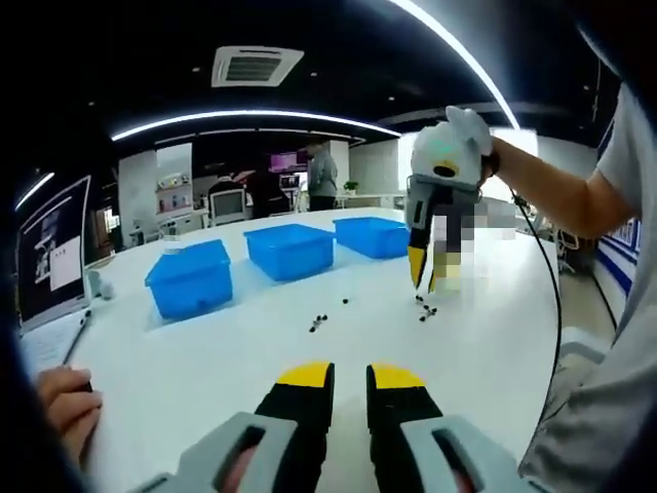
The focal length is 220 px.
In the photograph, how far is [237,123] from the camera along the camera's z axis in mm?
3423

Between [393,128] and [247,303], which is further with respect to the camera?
[393,128]

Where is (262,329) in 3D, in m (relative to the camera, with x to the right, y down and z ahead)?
(-0.081, 0.063, 0.199)

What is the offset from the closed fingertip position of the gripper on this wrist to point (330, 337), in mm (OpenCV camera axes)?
(-9, 14, 65)

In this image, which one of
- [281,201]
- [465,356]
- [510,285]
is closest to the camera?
[465,356]

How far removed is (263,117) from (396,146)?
10.026ft

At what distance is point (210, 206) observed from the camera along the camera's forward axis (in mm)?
2178

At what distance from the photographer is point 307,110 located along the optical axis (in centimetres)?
325.6

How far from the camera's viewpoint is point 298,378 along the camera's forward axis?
9.2cm

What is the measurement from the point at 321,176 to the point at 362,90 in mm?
1857

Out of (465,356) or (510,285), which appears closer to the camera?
(465,356)

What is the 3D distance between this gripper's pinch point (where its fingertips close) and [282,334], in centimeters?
8.9

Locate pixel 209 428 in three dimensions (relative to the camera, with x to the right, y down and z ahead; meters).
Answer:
(-0.085, 0.104, 0.089)

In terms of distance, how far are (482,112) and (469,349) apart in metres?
4.760

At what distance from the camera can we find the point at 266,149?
167.33 inches

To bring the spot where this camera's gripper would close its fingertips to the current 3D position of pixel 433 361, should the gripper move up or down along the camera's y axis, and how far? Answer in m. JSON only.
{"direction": "down", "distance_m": 0.026}

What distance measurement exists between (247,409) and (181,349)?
105 millimetres

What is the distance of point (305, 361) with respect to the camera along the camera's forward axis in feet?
0.527

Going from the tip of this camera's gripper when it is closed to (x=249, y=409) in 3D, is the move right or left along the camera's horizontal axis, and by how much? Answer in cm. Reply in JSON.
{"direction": "left", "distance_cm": 5.9}

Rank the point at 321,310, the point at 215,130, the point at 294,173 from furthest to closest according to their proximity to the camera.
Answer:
the point at 215,130 → the point at 294,173 → the point at 321,310

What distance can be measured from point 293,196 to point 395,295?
2.608 m

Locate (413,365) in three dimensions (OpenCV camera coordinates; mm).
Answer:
(55, 78, 152)

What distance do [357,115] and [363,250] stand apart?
14.814 feet

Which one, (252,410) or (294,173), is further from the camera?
(294,173)

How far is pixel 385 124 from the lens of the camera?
405.9cm

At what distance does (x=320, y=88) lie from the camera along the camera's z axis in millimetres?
2473

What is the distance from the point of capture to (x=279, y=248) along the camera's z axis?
295mm
